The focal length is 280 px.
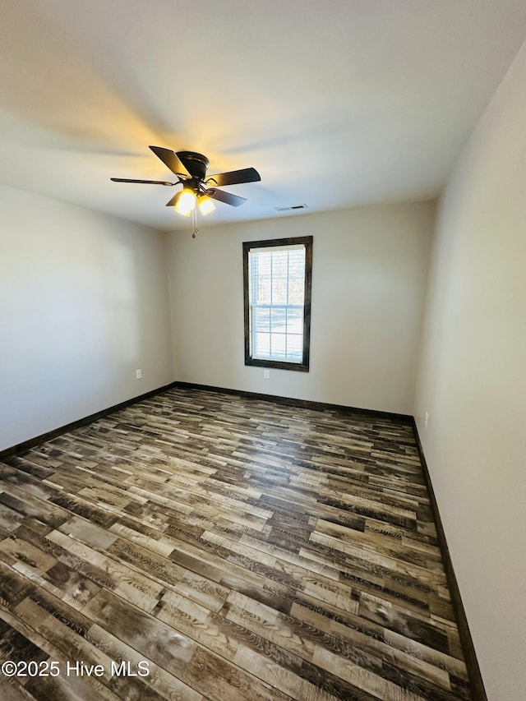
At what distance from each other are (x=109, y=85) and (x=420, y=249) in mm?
2948

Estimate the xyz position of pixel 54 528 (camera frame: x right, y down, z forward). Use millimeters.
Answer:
(-1373, 1176, 1822)

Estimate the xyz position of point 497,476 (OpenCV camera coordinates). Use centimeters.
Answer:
(87, 47, 102)

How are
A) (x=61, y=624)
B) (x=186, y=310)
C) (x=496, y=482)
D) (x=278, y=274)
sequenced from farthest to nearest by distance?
(x=186, y=310) > (x=278, y=274) > (x=61, y=624) > (x=496, y=482)

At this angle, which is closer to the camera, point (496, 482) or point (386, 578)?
point (496, 482)

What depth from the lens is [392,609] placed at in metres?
1.34

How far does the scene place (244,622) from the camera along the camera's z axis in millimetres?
1295

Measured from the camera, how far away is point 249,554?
1636mm

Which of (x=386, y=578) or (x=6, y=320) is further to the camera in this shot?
(x=6, y=320)

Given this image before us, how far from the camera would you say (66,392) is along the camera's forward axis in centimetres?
309

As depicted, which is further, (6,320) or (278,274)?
(278,274)

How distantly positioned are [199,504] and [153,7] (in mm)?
2551

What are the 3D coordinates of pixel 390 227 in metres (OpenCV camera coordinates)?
(1.42, -1.36, 3.06)

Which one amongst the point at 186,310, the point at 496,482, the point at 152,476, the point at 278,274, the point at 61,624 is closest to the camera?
the point at 496,482

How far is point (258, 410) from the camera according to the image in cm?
371

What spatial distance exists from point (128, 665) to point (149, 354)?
3.47 metres

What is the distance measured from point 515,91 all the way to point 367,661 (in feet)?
7.95

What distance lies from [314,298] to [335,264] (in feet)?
1.57

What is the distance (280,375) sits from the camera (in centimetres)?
390

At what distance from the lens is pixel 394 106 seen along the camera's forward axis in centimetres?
144

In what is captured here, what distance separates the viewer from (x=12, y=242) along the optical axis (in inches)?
101

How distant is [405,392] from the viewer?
10.8ft

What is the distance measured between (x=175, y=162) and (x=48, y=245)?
2087mm
